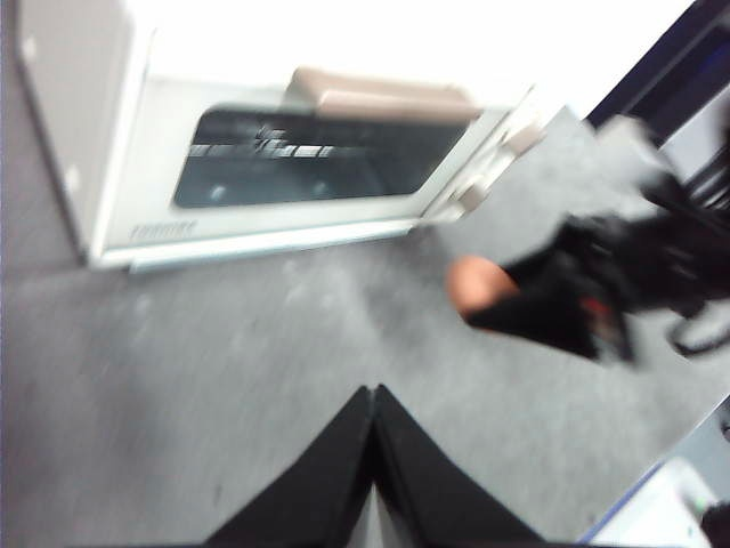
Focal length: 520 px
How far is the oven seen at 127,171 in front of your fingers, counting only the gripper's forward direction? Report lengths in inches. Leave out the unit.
6.8
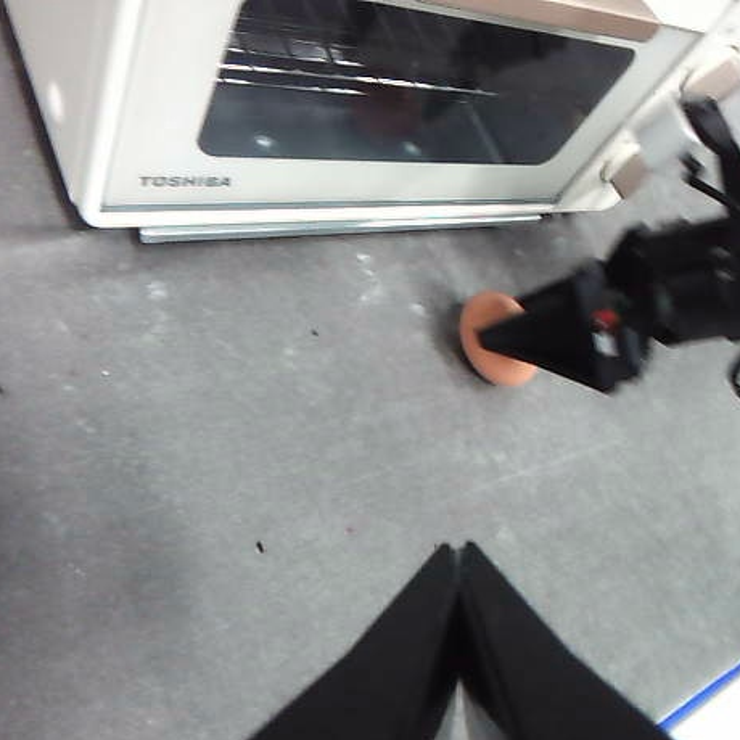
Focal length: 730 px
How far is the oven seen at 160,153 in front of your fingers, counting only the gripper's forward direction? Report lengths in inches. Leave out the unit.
8.4
